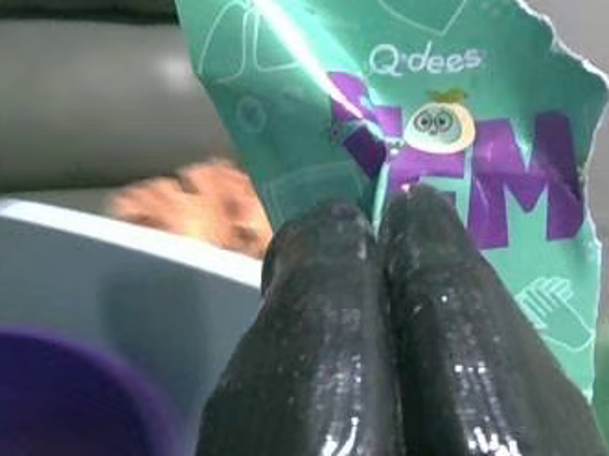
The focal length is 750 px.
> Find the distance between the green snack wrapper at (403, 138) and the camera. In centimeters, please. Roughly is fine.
13 cm.
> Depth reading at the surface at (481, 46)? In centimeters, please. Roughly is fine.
13 cm.
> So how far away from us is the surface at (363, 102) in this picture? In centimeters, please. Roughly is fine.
12 cm.
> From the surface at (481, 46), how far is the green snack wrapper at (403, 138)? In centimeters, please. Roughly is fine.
2 cm.
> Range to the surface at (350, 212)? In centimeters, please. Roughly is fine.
10 cm.
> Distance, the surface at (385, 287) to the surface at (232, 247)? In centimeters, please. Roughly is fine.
78 cm.
